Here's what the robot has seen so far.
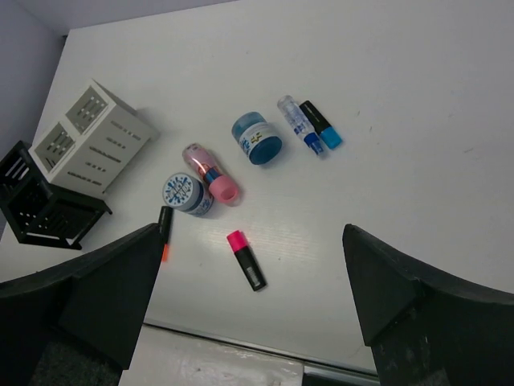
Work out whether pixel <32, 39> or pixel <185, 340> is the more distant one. Pixel <32, 39>
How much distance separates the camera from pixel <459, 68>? 51.1 cm
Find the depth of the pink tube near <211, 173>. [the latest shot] 56.4 cm
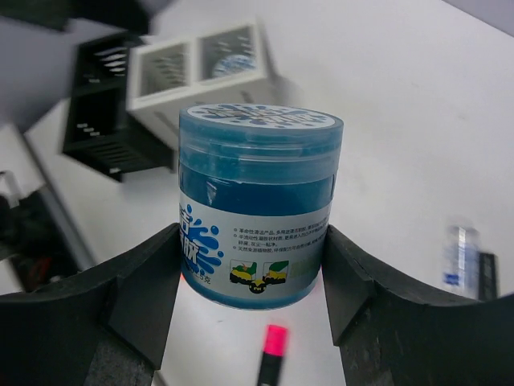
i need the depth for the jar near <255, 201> 10.2 cm
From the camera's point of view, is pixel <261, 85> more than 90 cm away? No
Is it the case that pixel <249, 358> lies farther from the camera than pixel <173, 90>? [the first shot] No
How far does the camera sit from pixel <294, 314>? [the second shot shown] 41.1 cm
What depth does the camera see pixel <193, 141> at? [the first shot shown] 64.4 cm
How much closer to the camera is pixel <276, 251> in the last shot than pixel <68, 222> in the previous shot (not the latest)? 49.5 cm
